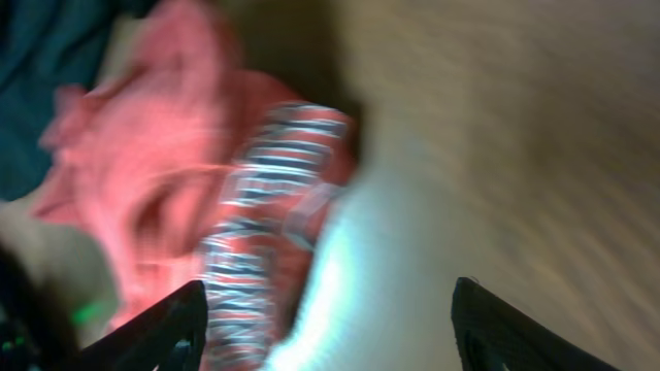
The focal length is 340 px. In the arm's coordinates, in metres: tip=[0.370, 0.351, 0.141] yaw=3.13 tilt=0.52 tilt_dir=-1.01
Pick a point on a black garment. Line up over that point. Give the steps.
Black garment: at (54, 30)
Spot straight below the gripper: (390, 233)
Offset right in the image: about -0.321 m
Offset up in the image: about 0.183 m
Image right, in the arm's axes = (cos(yaw), sin(yaw)) = (cos(3.13), sin(3.13)) = (-1.000, 0.012)
Image up, in the arm's axes = (-sin(yaw), cos(yaw)) = (-0.012, -1.000)
Move = offset right * image right + offset up * image up = -0.321 * (-1.000, 0.012) + 0.183 * (-0.012, -1.000) = (0.319, -0.187) m
Target = tip + move = (0.370, 0.351) + (0.319, -0.187) = (0.689, 0.164) m
Distance to move = sqrt(0.319^2 + (-0.187)^2) = 0.370 m
Lined up before the move (within 0.02 m)? 0.370 >= 0.02, so no
